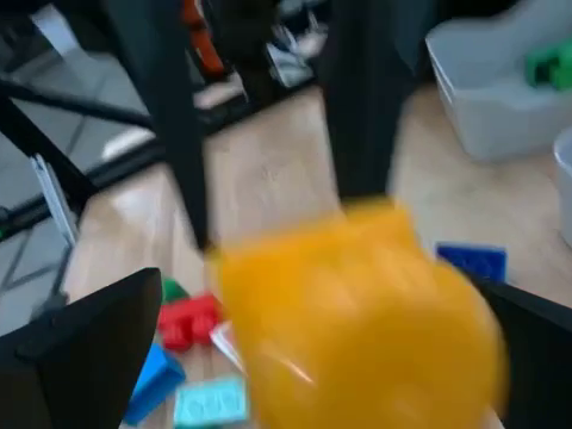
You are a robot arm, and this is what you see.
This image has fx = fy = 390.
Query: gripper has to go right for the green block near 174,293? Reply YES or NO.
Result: NO
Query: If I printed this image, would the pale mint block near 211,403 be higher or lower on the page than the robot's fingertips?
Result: lower
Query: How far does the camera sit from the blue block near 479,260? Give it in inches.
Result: 11.0
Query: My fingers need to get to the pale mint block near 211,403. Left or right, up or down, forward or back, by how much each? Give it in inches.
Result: left: 2.0 / down: 7.5 / forward: 5.4
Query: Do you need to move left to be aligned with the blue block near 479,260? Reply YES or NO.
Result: NO
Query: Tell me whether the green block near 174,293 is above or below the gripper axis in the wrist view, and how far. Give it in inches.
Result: down: 6.0
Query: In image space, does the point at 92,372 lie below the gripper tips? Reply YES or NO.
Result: YES
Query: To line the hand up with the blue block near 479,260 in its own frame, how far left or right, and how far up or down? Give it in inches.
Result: right: 5.8 / down: 2.8
